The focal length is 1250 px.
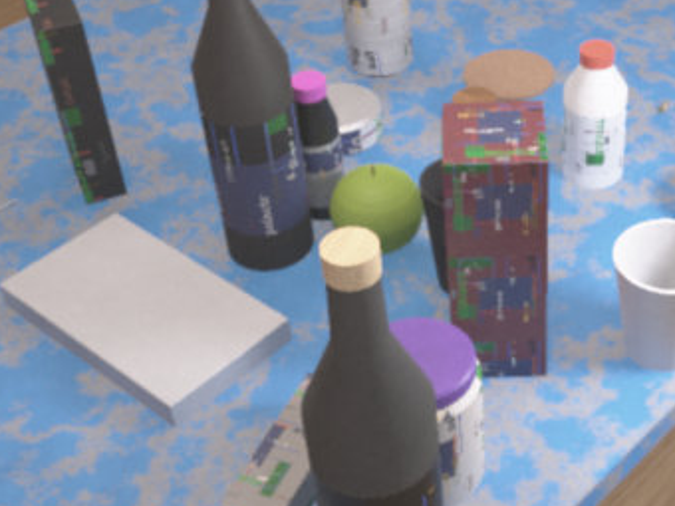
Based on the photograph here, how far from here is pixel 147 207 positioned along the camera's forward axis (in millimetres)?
1172

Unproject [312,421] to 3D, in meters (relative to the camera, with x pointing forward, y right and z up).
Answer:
(0.688, -0.013, -0.092)

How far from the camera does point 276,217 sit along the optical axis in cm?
105.1

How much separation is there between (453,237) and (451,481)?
0.168 metres

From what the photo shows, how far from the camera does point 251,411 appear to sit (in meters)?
0.963

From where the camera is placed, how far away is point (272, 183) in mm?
1029

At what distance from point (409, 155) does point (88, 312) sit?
0.343 meters

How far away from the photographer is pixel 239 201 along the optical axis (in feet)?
3.414

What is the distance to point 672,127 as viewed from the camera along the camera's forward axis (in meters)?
1.190

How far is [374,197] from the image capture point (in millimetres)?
1039

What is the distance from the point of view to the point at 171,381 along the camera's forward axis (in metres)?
0.962

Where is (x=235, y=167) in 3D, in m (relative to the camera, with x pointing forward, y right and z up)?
(1.018, -0.081, 0.068)

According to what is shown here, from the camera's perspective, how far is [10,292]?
106.1cm

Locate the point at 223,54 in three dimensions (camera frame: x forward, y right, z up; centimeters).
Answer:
(96.0, -8.5, 15.0)
